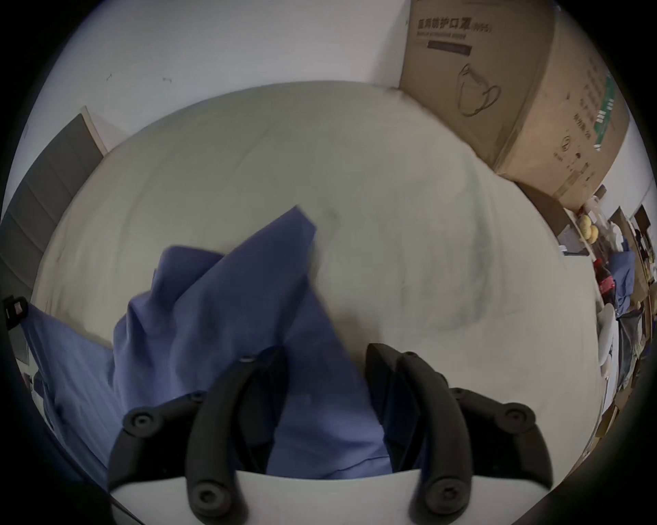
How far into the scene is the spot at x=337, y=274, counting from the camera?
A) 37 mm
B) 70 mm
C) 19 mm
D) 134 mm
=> D
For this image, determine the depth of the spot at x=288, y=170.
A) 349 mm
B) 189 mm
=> B
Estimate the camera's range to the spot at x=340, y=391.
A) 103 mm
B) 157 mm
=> A
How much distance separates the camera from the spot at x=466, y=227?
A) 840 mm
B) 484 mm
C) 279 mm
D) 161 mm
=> D
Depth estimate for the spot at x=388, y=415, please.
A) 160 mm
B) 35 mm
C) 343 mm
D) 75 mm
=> D
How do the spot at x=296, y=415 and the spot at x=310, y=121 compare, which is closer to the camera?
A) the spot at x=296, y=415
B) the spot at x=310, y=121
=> A
